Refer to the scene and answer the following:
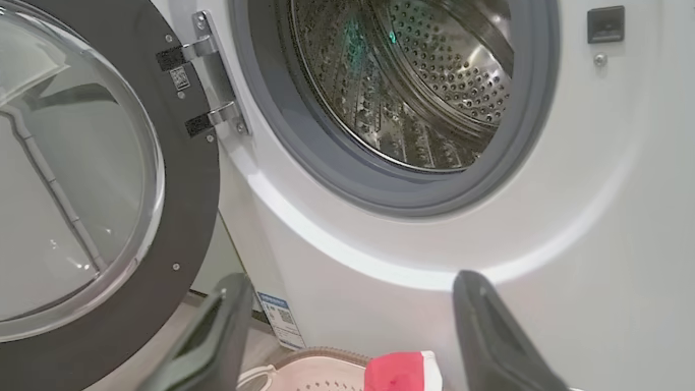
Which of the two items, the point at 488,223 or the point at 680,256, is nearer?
the point at 680,256

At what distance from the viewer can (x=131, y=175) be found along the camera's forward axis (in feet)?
1.764

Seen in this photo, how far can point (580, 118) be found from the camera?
387 millimetres

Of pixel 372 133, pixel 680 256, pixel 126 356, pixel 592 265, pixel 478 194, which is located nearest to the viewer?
pixel 680 256

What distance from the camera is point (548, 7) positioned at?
367 mm

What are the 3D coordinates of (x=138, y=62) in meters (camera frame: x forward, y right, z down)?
(0.533, -0.215, -0.136)

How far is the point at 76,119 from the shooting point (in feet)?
1.623

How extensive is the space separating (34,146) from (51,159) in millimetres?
19

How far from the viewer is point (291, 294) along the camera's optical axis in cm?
73.9

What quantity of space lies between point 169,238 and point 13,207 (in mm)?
154

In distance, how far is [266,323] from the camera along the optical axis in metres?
0.970

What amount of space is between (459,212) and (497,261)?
6.2 cm

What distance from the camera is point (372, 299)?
0.623 metres

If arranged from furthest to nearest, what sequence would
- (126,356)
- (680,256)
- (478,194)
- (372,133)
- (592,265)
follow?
(372,133) > (126,356) > (478,194) > (592,265) > (680,256)

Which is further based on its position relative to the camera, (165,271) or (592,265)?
(165,271)

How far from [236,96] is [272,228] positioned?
177mm

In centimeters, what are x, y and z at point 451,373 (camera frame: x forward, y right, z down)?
(60.2, 13.1, 22.2)

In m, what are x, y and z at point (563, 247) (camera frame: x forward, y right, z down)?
(0.427, 0.187, 0.046)

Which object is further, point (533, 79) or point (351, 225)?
point (351, 225)

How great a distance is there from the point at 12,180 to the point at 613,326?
1.848 feet

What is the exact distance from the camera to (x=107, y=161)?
0.520 metres

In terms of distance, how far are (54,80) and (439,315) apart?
460mm

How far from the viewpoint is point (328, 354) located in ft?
2.053
